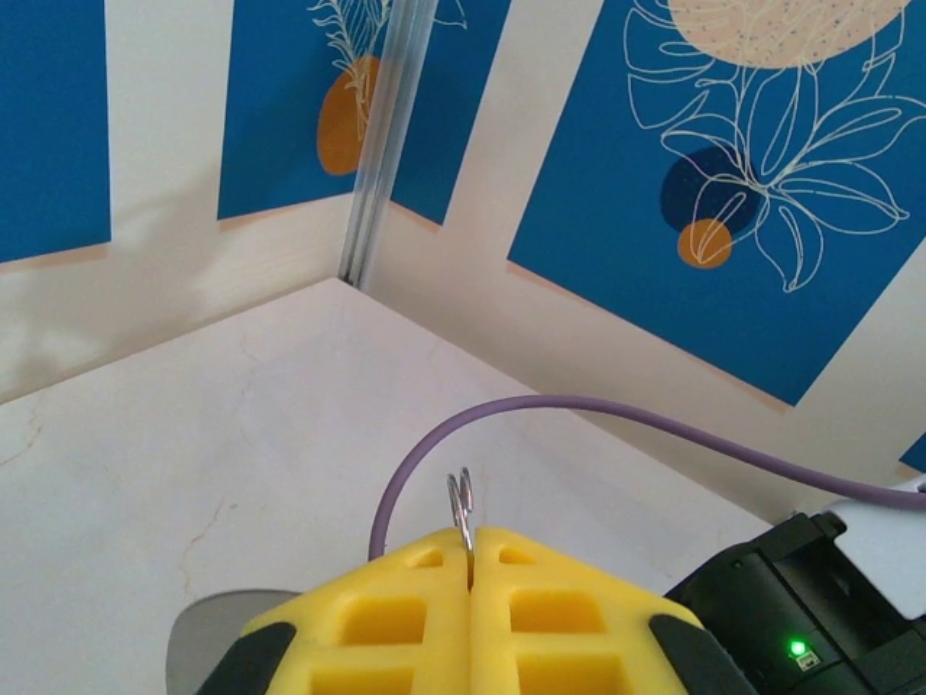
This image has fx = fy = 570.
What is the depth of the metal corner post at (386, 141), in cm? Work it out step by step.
Actual span ≈ 5.1 cm
Opposite edges: (367, 137), (402, 145)
Span in pixels = √((402 - 367)² + (145 - 137)²) = 36 px
Distance = focal length × actual span / span in pixels = 570 × 5.1 / 36 = 80.8 cm
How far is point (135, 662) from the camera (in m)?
0.372
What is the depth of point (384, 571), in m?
0.076
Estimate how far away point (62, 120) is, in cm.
45.4
